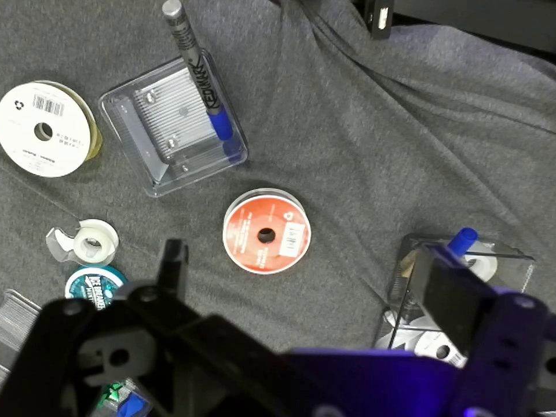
- The round orange-red ribbon spool — how wide is it in reality? Give it in centimeters. Format: JSON
- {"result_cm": 10.3}
- Which is further off, the round orange-red ribbon spool or the slim grey cylindrical marker? Format: JSON
- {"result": "round orange-red ribbon spool"}
